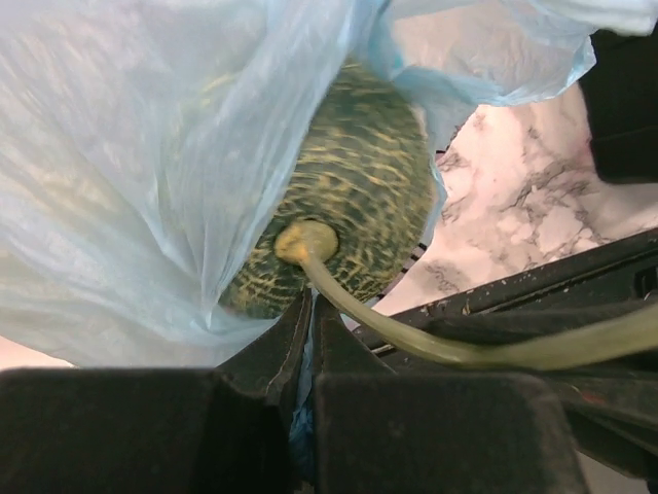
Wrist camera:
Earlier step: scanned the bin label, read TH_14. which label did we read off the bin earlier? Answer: TH_14
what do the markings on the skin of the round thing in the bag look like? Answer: It's dark green with broken, wavy yellowish streaks and flecks.
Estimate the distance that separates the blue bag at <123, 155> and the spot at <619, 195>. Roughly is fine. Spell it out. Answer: eighteen inches
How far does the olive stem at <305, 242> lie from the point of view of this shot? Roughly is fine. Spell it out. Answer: five inches
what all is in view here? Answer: A green mottled melon or squash with a long pale stem, a thin bluish plastic bag around it, and black gripper parts on a marbled surface.
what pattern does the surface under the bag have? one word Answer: Marbled
